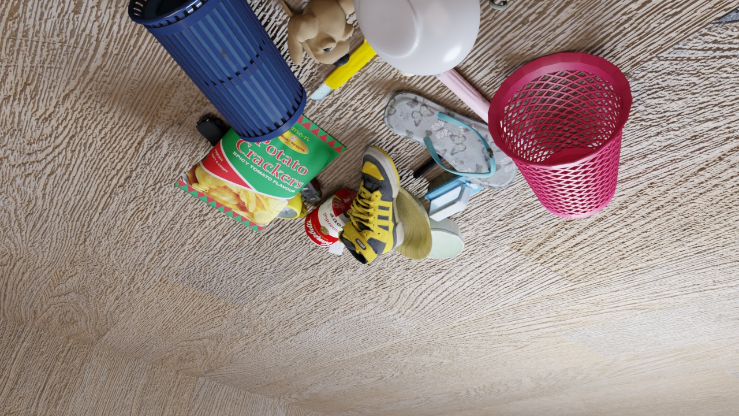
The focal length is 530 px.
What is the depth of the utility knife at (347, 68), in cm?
81.1
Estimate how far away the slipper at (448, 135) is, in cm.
87.4
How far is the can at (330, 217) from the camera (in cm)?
111.2
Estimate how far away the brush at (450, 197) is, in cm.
98.5
